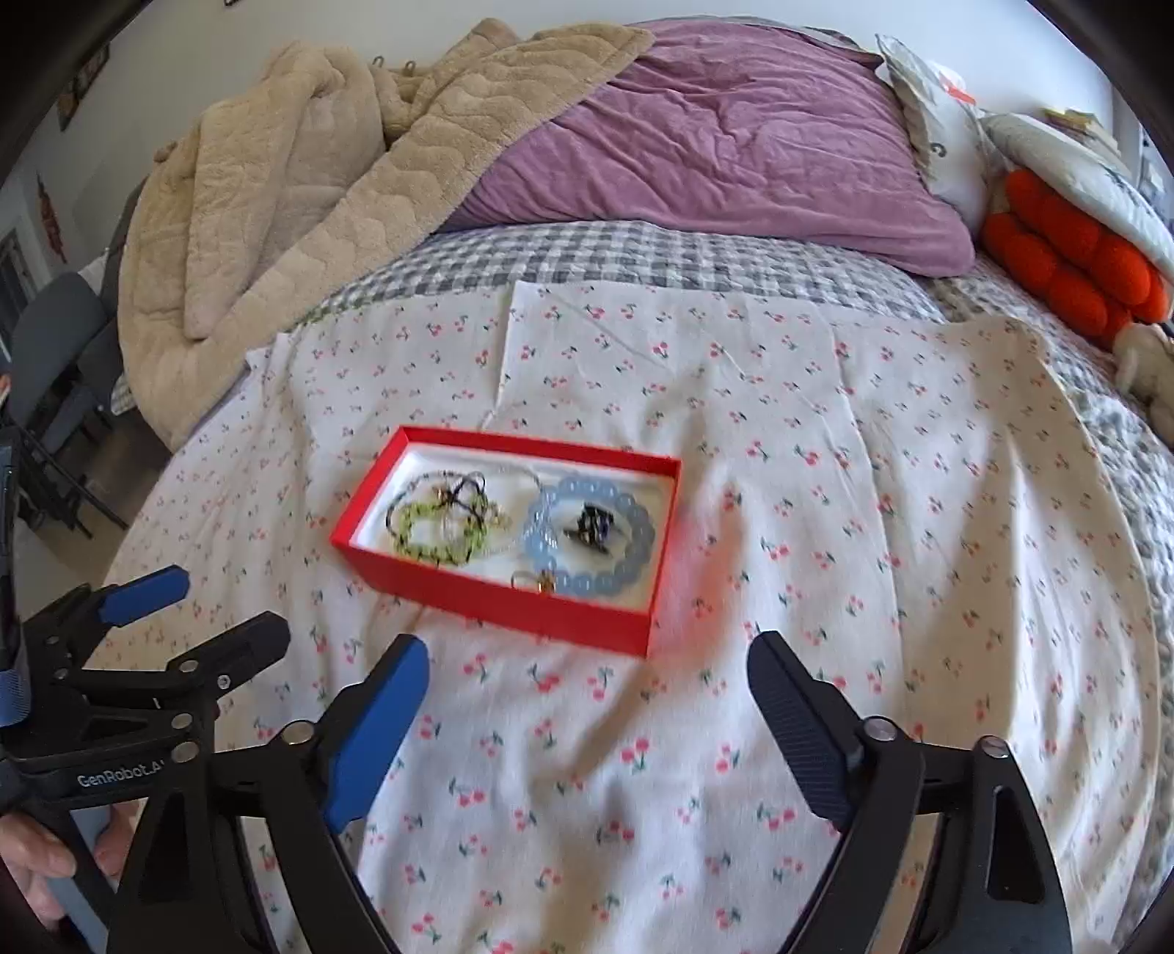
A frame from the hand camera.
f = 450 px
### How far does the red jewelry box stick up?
42 millimetres

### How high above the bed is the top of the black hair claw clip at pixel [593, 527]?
41 millimetres

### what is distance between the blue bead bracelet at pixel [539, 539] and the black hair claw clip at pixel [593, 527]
29 millimetres

